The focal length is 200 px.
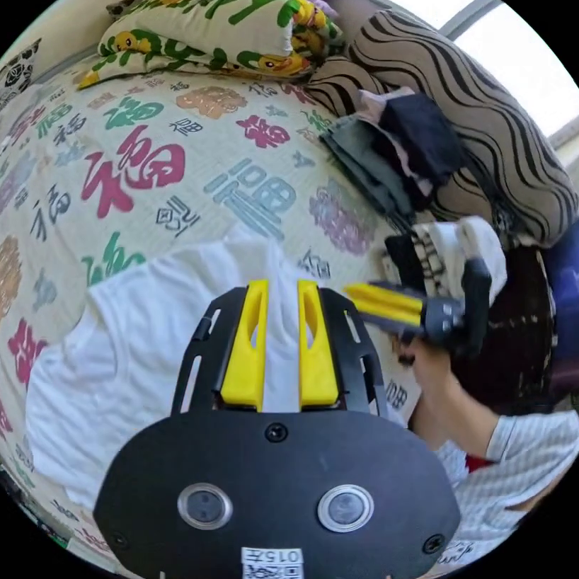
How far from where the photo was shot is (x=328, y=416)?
2.08 inches

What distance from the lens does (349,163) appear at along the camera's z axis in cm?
52.2

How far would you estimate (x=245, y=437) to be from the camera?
4.7cm

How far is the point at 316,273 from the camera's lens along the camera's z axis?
398mm
